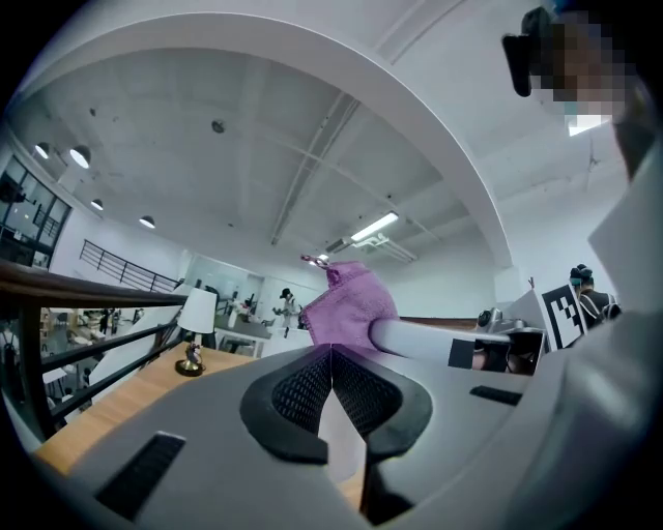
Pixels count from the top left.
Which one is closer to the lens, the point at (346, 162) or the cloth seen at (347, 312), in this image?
The cloth seen at (347, 312).
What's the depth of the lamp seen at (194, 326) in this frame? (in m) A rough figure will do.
About 0.5 meters.
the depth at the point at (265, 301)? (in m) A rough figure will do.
About 5.9 meters.
